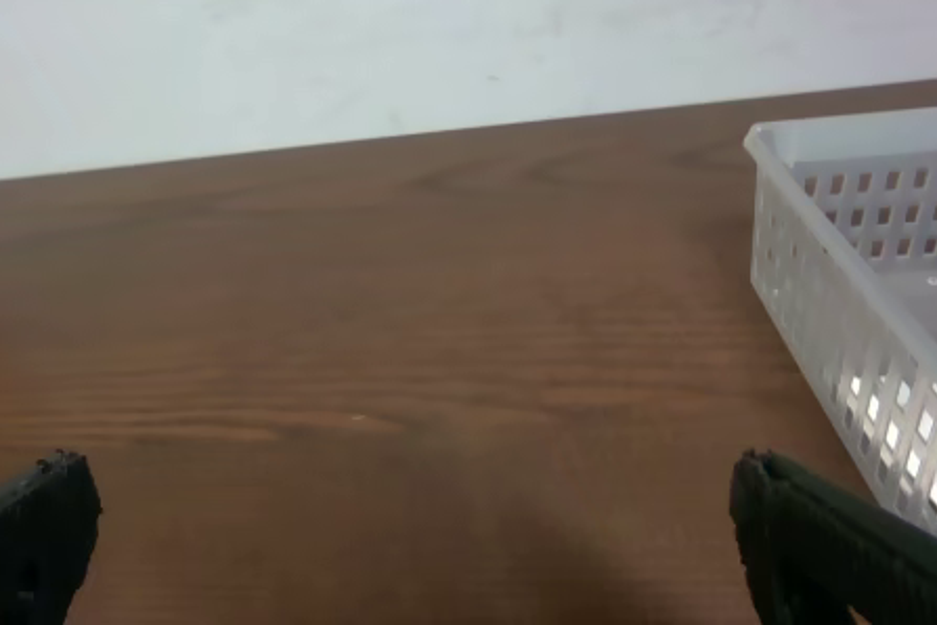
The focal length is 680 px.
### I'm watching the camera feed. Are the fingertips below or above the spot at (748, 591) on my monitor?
Above.

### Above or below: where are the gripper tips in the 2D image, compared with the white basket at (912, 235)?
Below.

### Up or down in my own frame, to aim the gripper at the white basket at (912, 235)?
Down.

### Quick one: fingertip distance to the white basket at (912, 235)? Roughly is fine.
Approximately 38 centimeters.

